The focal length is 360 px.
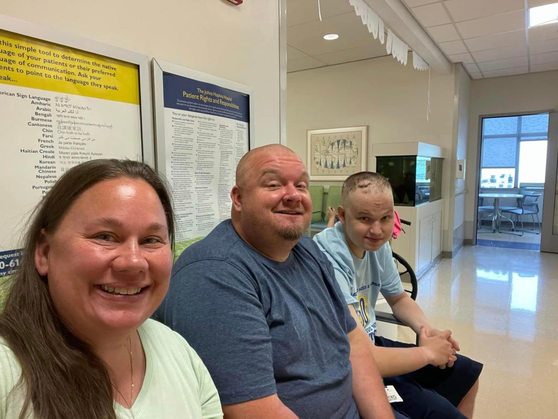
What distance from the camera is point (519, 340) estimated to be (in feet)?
9.54

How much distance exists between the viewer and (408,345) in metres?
1.75

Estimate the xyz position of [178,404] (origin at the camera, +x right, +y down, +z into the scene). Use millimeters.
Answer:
(-211, 410, 756)

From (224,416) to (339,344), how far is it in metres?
0.43

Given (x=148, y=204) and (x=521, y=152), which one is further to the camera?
(x=521, y=152)

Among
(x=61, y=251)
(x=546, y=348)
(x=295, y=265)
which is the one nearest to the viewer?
(x=61, y=251)

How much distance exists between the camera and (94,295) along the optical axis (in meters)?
0.65

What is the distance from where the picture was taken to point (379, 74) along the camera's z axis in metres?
5.60

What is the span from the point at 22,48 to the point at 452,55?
5.40m

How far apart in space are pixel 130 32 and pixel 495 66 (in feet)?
19.9

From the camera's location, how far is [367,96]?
18.8ft

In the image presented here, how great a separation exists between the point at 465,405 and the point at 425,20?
379cm

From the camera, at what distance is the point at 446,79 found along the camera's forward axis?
5391mm

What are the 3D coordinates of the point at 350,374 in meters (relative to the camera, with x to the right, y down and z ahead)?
(0.23, 0.53, 1.16)

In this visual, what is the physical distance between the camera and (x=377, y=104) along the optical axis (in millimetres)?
5669

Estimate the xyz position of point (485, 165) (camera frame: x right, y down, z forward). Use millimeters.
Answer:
(5472, -1165, 9539)

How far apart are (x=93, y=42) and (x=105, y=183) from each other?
1.76 ft

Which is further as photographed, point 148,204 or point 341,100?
point 341,100

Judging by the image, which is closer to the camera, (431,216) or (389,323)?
(389,323)

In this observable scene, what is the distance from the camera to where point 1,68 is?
32.3 inches

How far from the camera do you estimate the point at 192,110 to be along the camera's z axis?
1326 millimetres

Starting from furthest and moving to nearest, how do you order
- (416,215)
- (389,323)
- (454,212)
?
(454,212) → (416,215) → (389,323)

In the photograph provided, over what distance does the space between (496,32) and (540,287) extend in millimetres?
3004
